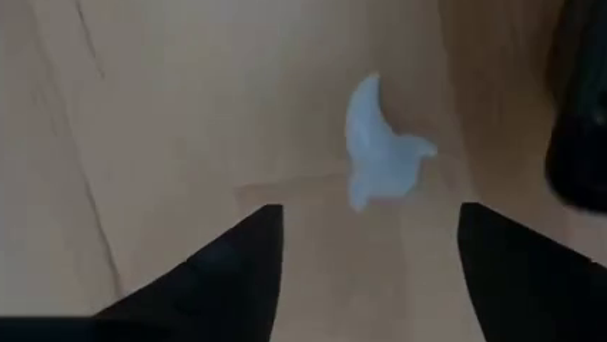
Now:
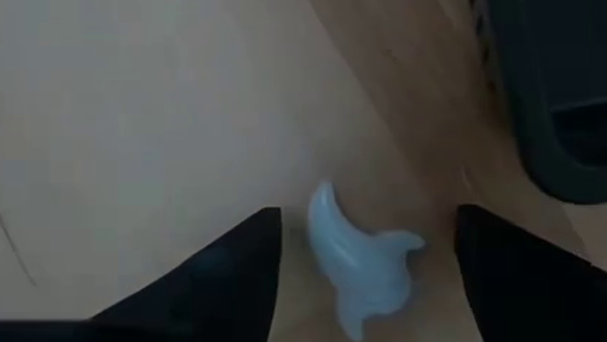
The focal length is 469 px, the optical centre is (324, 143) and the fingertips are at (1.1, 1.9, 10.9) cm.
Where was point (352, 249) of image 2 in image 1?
[377, 138]
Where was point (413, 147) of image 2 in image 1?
[461, 73]
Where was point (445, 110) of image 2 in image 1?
[503, 37]
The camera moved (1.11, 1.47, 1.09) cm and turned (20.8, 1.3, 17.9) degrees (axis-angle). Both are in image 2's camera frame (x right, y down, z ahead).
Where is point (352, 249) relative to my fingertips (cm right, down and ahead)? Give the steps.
In image 1: (377, 138)
Lens distortion: small
Corrected for the turn = (377, 138) rotated by (-20.8, -1.3, -17.9) degrees = (392, 296)
Shift in y = 296 - 249 = 47 px
Pixels from centre = 296 - 143 = 153 px
Depth = (focal length · move down - pixels from centre · move ahead) / shift = (469 · 1.47 - 153 · 1.09) / 47 = (689.43 - 166.77) / 47 = 522.66 / 47 = 11.1 cm
Right of the camera = (x - centre x) · depth / focal length = (352 - 324) · 11.1 / 469 = 0.7 cm
Down from the camera = (y - centre y) · depth / focal length = (249 - 143) · 11.1 / 469 = 2.5 cm
Offset = (right, down, depth) - fingertips = (0.7, 2.5, 11.1) - (1.1, 1.9, 10.9) = (-0.4, 0.6, 0.2) cm
If I closed now, would that point be between the fingertips? yes
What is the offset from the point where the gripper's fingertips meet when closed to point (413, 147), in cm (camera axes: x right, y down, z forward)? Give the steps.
In image 1: (461, 73)
Lens distortion: small
Corrected for the turn = (461, 73) rotated by (-20.8, -1.3, -17.9) degrees = (448, 205)
Shift in y = 205 - 147 = 58 px
Pixels from centre = 205 - 143 = 62 px
Depth = (focal length · move down - pixels from centre · move ahead) / shift = (469 · 1.47 - 62 · 1.09) / 58 = (689.43 - 67.58) / 58 = 621.85 / 58 = 10.7 cm
Right of the camera = (x - centre x) · depth / focal length = (413 - 324) · 10.7 / 469 = 2.0 cm
Down from the camera = (y - centre y) · depth / focal length = (147 - 143) · 10.7 / 469 = 0.1 cm
Offset = (right, down, depth) - fingertips = (2.0, 0.1, 10.7) - (1.1, 1.9, 10.9) = (0.9, -1.8, -0.2) cm
If I closed now, would that point be between the fingertips? maybe
